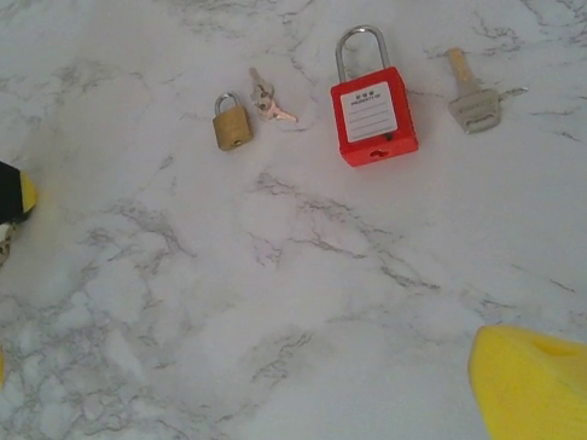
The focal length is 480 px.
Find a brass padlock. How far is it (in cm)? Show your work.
Position in the image: (230, 122)
Endpoints: (214, 125), (247, 116)
Size in the image = √((247 − 214)² + (125 − 116)²) = 34 px
Physical size ≈ 2.4 cm
Distance = focal length × physical size ÷ size in the image = 480 × 2.4 ÷ 34 = 33.9 cm
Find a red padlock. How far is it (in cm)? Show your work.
Position in the image: (375, 128)
Endpoints: (333, 101), (404, 85)
Size in the image = √((404 − 333)² + (101 − 85)²) = 73 px
Physical size ≈ 3.9 cm
Distance = focal length × physical size ÷ size in the image = 480 × 3.9 ÷ 73 = 25.6 cm
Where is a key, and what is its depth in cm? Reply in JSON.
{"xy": [475, 108], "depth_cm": 25.0}
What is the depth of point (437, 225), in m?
0.241
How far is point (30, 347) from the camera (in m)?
0.367
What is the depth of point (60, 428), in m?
0.325
